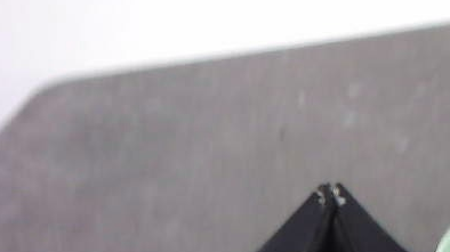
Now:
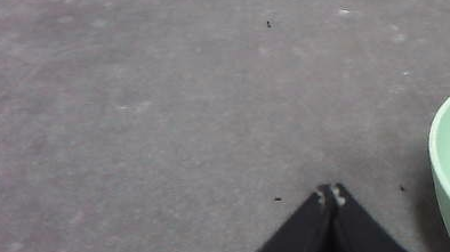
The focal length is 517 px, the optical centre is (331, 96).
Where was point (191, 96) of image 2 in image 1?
[214, 213]
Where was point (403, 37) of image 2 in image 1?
[405, 143]
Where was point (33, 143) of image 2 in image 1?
out of view
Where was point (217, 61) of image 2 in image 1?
[237, 175]
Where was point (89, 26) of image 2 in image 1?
[119, 143]
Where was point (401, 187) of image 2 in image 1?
out of view
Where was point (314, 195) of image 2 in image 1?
on the gripper
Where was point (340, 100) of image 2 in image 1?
hidden
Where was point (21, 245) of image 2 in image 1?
out of view
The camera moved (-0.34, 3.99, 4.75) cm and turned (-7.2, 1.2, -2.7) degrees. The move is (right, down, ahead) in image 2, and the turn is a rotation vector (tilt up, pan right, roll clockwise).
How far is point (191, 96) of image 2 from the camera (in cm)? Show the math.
Match in image 1: (214, 213)
Lens distortion: small
Without the rotation = (214, 213) rotated by (7.2, -1.2, 2.7) degrees = (201, 141)
Parallax in y = 141 - 96 = 45 px
Pixels from centre = 141 - 96 = 45 px
Depth = (focal length × move down - pixels from centre × move ahead) / parallax = (517 × 3.99 - 45 × 4.75) / 45 = (2062.83 - 213.75) / 45 = 1849.08 / 45 = 41.1 cm
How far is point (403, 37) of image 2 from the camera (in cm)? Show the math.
Match in image 1: (405, 143)
Lens distortion: small
Without the rotation = (405, 143) rotated by (7.2, -1.2, 2.7) degrees = (393, 81)
Parallax in y = 81 - 37 = 44 px
Pixels from centre = 81 - 96 = -15 px
Depth = (focal length × move down - pixels from centre × move ahead) / parallax = (517 × 3.99 - (-15) × 4.75) / 44 = (2062.83 - (-71.25)) / 44 = 2134.08 / 44 = 48.5 cm
